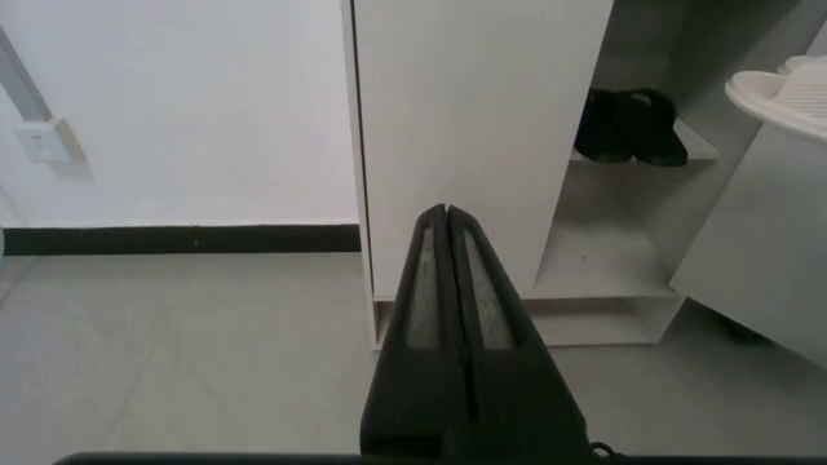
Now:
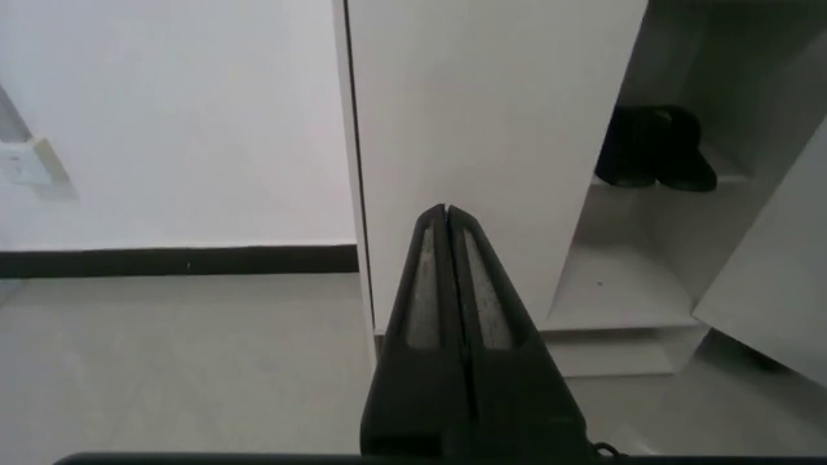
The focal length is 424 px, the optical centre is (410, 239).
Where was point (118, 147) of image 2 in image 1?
[132, 128]
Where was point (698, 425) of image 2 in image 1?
[674, 388]
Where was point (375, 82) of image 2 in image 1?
[376, 57]
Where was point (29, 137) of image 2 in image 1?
[49, 117]
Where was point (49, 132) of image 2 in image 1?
[69, 113]
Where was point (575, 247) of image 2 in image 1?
[558, 224]
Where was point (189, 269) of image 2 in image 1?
[197, 246]
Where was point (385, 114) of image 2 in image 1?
[385, 87]
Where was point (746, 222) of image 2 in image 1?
[714, 195]
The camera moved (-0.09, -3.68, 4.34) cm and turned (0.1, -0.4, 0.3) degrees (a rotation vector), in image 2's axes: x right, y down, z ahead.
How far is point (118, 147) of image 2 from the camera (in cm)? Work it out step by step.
In image 1: (132, 128)
Lens distortion: small
With the camera's turn undone = (132, 128) rotated by (-0.1, 0.4, -0.3) degrees = (136, 131)
Disparity in x = 136 - 118 = 18 px
Pixels from centre = 136 - 410 = -274 px
Depth = (focal length * move right - pixels from centre * move ahead) / disparity = (424 * (-0.09) - (-274) * 4.34) / 18 = (-38.16 - (-1189.16)) / 18 = 1151 / 18 = 63.9 cm
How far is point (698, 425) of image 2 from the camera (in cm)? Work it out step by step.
In image 1: (674, 388)
Lens distortion: small
With the camera's turn undone = (674, 388) rotated by (-0.1, 0.4, -0.3) degrees = (679, 388)
Disparity in y = 388 - 425 = -37 px
Pixels from centre = 388 - 239 = 149 px
Depth = (focal length * move down - pixels from centre * move ahead) / disparity = (424 * (-3.68) - 149 * 4.34) / (-37) = (-1560.32 - 646.66) / (-37) = -2206.98 / (-37) = 59.6 cm
